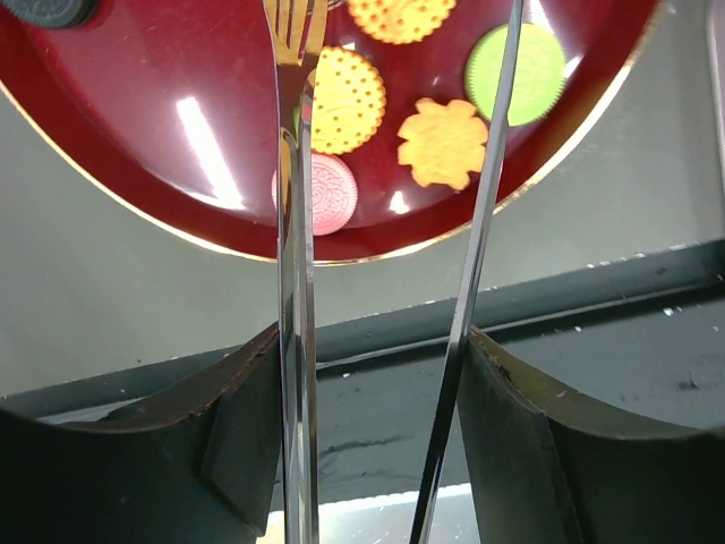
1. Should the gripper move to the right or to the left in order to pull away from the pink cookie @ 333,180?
Right.
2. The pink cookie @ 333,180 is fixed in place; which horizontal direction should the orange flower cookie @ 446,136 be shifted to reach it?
Left.
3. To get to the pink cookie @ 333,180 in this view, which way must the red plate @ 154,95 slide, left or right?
Right.
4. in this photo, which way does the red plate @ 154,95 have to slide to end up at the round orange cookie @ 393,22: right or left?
Right.
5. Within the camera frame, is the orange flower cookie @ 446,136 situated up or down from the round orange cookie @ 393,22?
Down.
